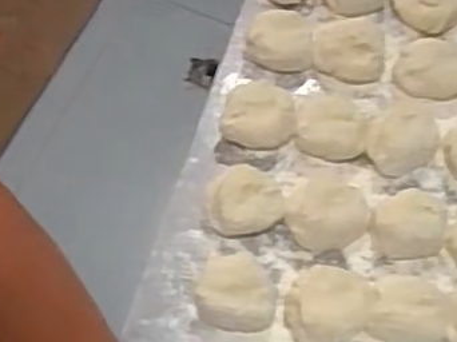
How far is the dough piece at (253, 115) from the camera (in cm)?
58.7
